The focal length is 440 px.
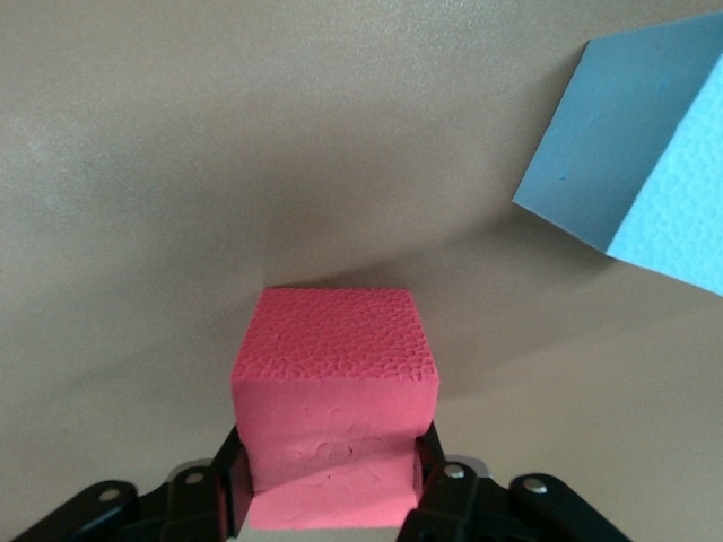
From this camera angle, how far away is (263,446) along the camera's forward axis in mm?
130

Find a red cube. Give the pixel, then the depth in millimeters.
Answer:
(333,395), 125 millimeters

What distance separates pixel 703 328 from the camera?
193mm

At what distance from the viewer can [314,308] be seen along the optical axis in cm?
15.9

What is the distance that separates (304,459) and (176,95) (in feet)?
0.411

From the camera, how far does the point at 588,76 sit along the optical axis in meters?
0.141

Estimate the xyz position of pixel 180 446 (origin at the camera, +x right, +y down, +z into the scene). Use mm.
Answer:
(-86, 81, 202)

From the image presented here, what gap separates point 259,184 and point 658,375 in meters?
0.198

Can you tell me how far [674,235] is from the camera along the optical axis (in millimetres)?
109

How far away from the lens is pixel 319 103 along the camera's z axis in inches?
5.86

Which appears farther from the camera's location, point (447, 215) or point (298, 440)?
point (447, 215)

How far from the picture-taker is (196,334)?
0.180 m

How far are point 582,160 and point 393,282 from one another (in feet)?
0.262

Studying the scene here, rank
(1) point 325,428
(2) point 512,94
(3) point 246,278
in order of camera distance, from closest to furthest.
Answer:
1. (1) point 325,428
2. (2) point 512,94
3. (3) point 246,278

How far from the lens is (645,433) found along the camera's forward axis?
0.708 feet

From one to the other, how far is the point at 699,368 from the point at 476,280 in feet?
0.397

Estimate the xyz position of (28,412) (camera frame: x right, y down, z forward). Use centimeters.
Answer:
(-14.8, 6.2, 19.1)

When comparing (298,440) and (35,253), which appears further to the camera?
(35,253)
